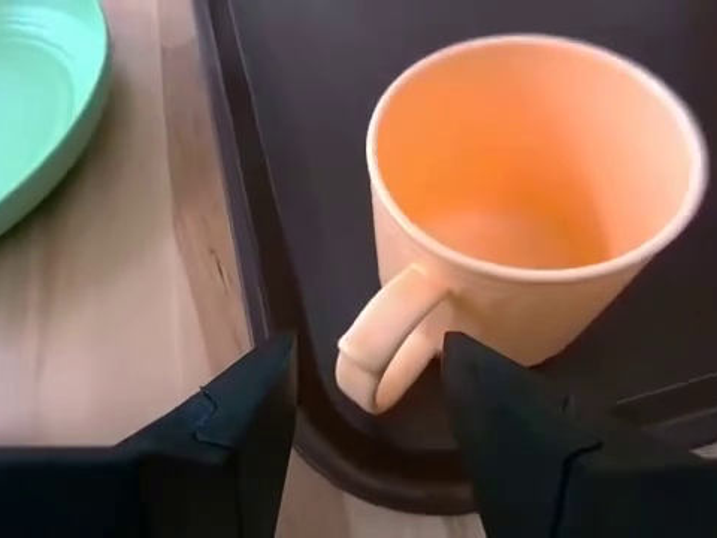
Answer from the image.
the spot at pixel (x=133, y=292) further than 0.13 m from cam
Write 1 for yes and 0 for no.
1
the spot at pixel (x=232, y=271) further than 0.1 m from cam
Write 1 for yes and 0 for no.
1
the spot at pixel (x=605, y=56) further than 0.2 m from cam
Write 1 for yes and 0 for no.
0
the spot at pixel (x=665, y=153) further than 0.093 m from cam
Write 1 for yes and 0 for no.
1
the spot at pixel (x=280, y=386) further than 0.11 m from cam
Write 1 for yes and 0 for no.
0
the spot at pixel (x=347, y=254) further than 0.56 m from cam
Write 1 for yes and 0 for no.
0
